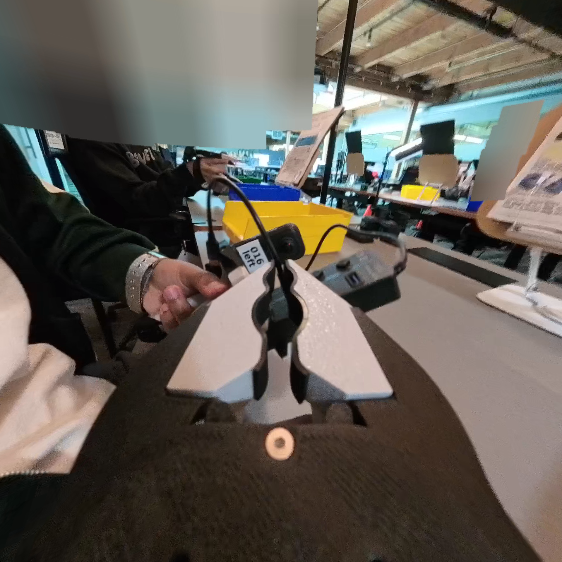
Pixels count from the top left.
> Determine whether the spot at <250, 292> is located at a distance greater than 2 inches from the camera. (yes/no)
yes
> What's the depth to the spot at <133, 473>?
1.8 inches
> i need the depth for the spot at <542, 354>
12.7 inches
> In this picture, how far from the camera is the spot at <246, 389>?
2.7 inches
